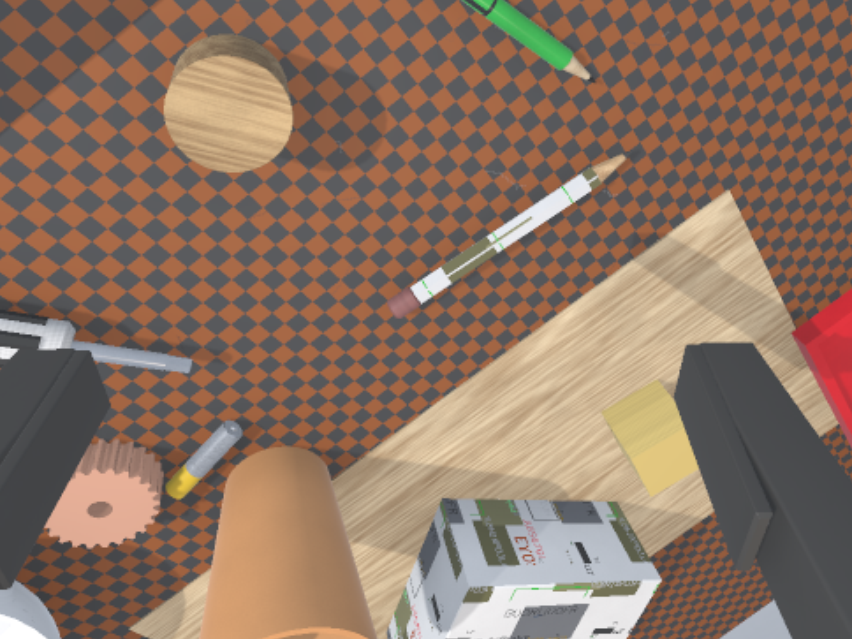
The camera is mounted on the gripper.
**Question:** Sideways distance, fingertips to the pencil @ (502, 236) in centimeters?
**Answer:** Maybe 3.0 cm to the right.

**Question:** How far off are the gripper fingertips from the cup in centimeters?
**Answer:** Around 20.2 cm to the cup.

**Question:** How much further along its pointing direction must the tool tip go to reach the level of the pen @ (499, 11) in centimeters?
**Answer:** That'd be 18.3 cm.

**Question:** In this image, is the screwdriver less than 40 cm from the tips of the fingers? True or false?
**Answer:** true

